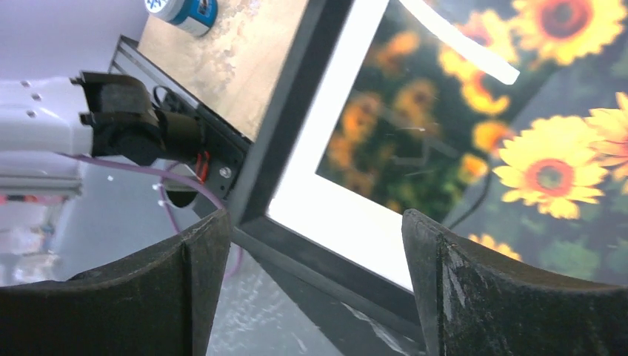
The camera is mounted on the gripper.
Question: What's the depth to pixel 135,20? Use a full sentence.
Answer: The depth of pixel 135,20 is 57.2 centimetres.

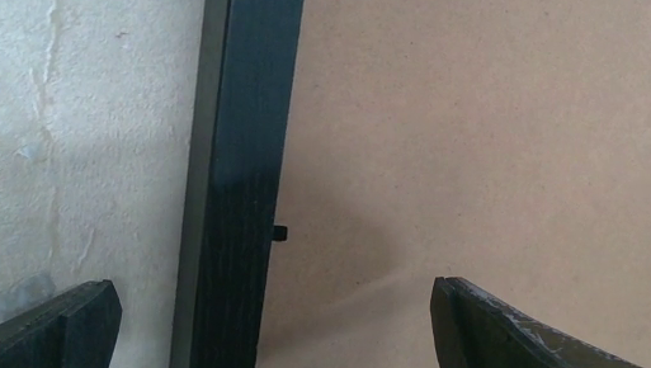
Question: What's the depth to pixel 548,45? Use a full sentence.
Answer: The depth of pixel 548,45 is 19.7 centimetres.

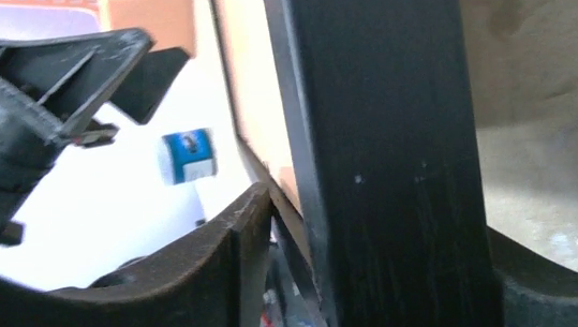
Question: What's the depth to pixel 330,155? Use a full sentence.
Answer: The depth of pixel 330,155 is 7.4 centimetres.

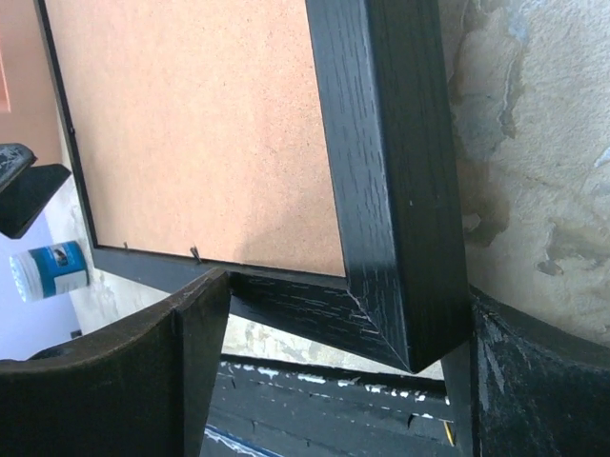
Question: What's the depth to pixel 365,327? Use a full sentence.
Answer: The depth of pixel 365,327 is 11.6 centimetres.

